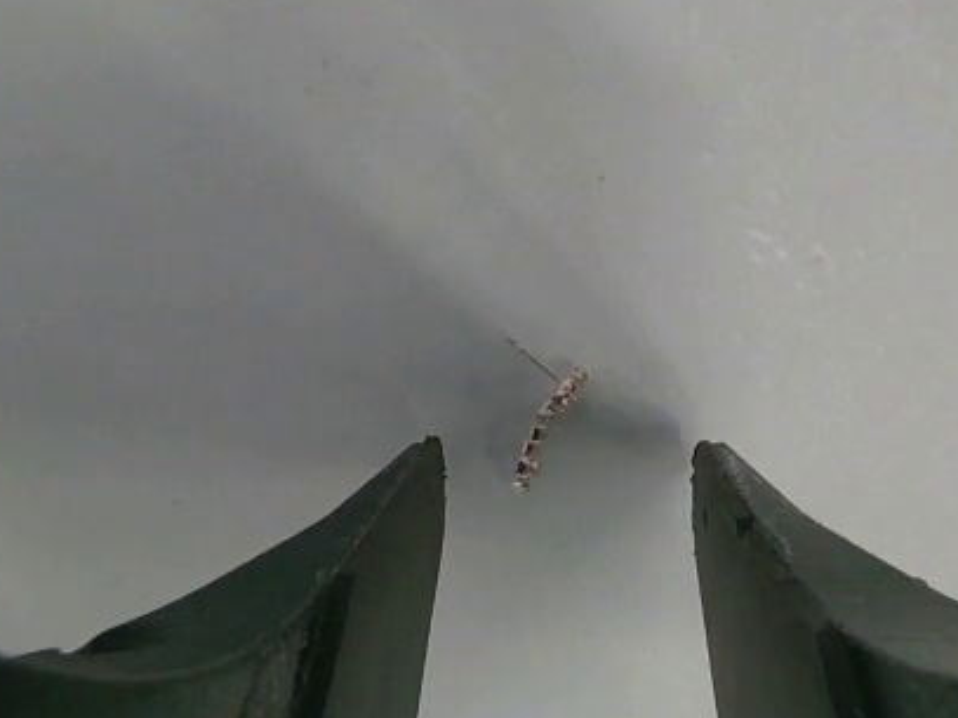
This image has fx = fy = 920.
Operator: Find the depth of the mixed jewelry seen at x=540, y=431. Use cm. Round it. Return JSON.
Robot: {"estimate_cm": 15}
